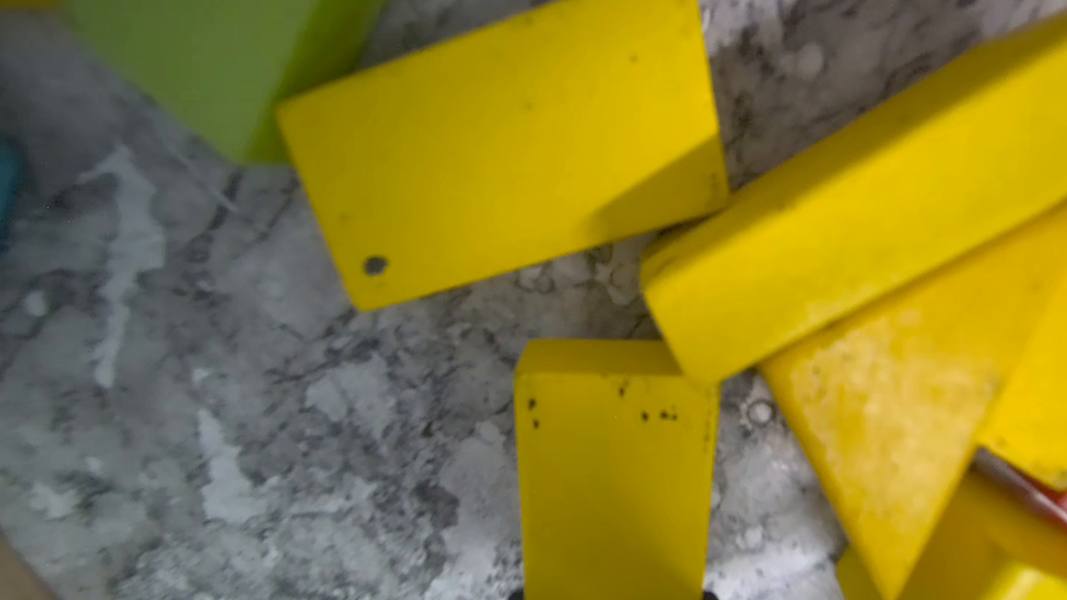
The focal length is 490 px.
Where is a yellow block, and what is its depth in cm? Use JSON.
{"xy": [613, 422], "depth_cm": 7.2}
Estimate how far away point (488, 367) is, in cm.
9.2
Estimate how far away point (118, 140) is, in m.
0.084
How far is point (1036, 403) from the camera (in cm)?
7.2
